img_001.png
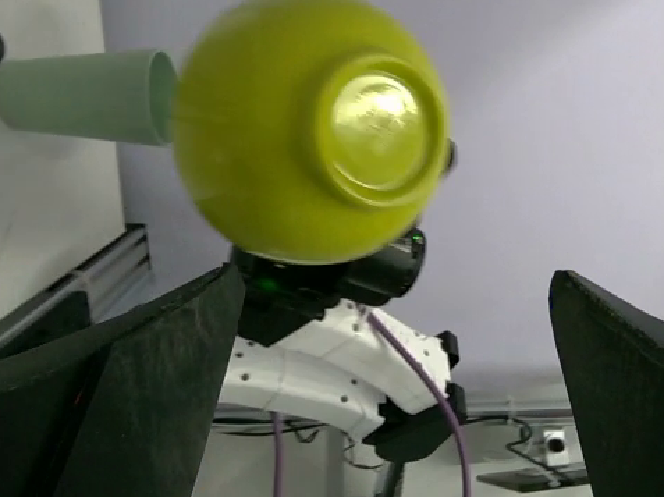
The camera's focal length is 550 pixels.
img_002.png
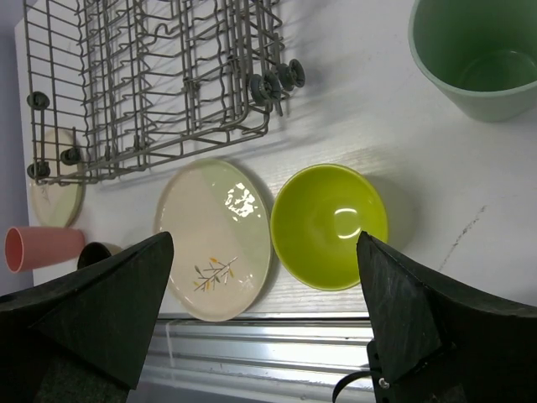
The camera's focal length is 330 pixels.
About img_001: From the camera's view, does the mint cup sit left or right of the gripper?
left

